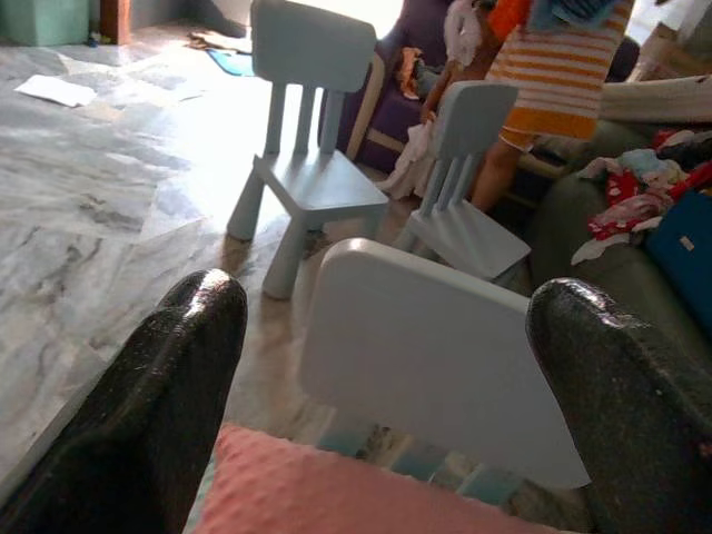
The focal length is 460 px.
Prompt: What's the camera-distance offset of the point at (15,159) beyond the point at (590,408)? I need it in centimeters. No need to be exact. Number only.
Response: 120

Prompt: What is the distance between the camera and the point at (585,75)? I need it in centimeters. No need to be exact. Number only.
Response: 130

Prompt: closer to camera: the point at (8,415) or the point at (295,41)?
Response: point at (8,415)

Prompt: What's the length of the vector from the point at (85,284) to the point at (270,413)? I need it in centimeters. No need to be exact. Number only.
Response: 53

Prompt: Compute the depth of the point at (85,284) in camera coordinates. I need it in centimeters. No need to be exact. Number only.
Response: 105

